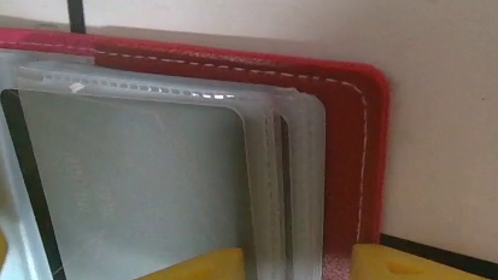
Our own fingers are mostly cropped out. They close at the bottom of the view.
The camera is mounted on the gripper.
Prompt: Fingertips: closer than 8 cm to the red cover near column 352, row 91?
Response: Yes

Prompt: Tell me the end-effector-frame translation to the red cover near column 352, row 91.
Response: Right: 0.9 cm, up: 3.7 cm, forward: 0.6 cm

